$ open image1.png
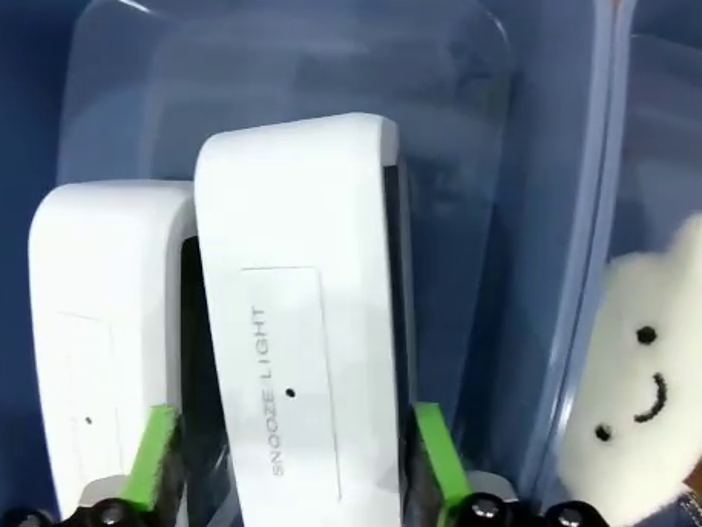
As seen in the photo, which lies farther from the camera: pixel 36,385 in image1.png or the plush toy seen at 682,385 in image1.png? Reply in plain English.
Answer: Pixel 36,385 in image1.png is deeper.
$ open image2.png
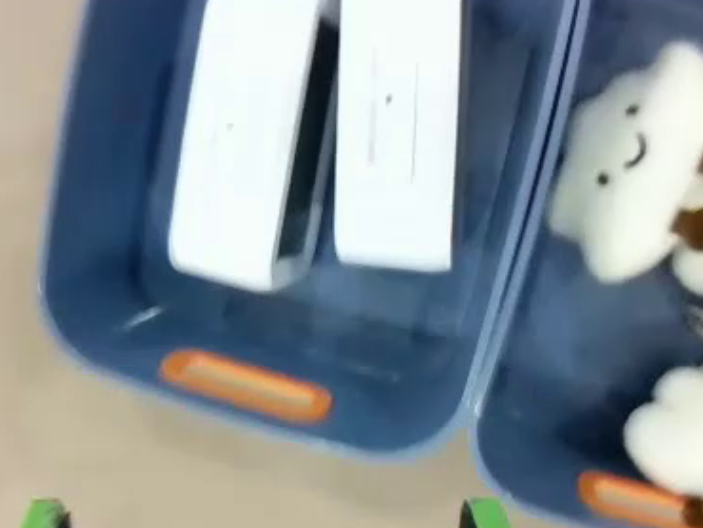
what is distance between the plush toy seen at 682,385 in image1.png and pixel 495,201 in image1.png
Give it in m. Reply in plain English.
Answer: Estimated: 0.091 m.
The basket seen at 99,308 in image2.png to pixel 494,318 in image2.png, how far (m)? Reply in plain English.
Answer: Straight line: 0.196 m.
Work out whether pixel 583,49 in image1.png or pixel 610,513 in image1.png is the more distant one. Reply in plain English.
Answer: Pixel 610,513 in image1.png is farther.
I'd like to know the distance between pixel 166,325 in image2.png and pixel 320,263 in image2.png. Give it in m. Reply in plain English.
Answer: Somewhere around 0.089 m.
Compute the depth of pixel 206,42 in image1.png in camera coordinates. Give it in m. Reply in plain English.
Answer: The depth is 0.199 m.
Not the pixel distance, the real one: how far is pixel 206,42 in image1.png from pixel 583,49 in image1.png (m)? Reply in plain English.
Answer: roughly 0.147 m
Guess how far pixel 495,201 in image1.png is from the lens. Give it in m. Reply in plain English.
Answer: Roughly 0.191 m from the viewpoint.
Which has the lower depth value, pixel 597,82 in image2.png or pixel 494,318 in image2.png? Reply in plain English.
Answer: Closer: pixel 494,318 in image2.png
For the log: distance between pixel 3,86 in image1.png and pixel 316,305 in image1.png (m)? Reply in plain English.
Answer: Looks like 0.154 m.
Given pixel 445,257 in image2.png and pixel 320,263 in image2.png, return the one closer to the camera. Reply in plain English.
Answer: Going with pixel 445,257 in image2.png.
